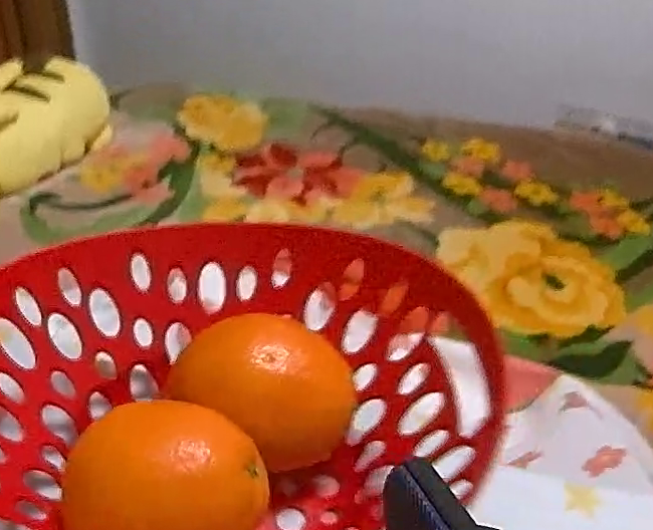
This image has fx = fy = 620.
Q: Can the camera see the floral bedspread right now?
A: Yes.
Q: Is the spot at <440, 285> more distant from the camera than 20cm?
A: Yes.
